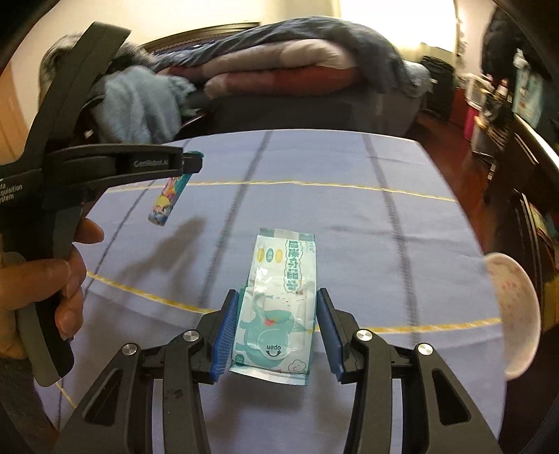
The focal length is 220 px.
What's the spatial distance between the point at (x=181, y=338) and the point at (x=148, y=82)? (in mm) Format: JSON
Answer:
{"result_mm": 798}
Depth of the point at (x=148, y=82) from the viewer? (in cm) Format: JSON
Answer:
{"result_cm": 47.3}
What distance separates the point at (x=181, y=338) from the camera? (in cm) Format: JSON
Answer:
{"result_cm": 7.0}
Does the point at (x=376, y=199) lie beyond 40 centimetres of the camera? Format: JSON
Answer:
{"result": false}
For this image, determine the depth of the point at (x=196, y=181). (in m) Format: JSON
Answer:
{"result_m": 0.267}
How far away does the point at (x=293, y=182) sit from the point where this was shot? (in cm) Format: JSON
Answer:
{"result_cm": 23.9}
